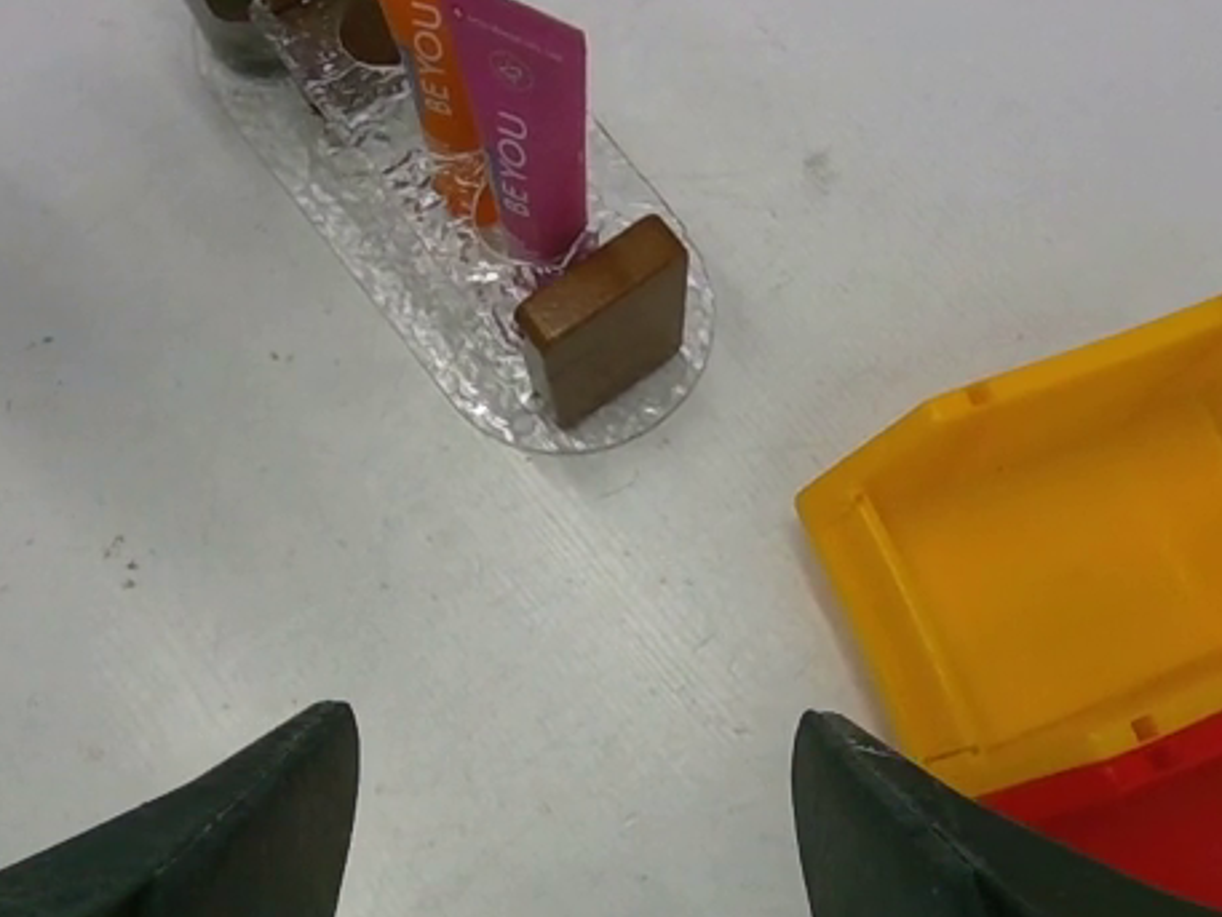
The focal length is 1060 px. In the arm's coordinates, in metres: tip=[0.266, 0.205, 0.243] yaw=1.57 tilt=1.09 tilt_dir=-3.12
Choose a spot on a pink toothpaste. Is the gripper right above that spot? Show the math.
Pink toothpaste: at (522, 57)
Where the gripper would land: (613, 803)
Offset right in the image ≈ -0.019 m
Offset up in the image ≈ 0.186 m
Image right, in the arm's axes = (cos(yaw), sin(yaw)) = (cos(1.57), sin(1.57)) = (0.001, 1.000)
Image up, in the arm's axes = (-sin(yaw), cos(yaw)) = (-1.000, 0.001)
Move = offset right · image right + offset up · image up = -0.019 · (0.001, 1.000) + 0.186 · (-1.000, 0.001) = (-0.186, -0.019) m
Goal = tip + move = (0.266, 0.205) + (-0.186, -0.019) = (0.080, 0.186) m
Distance to move = √((-0.186)² + (-0.019)²) = 0.187 m
Lined up (within 0.02 m)? 0.187 ≥ 0.02, so no
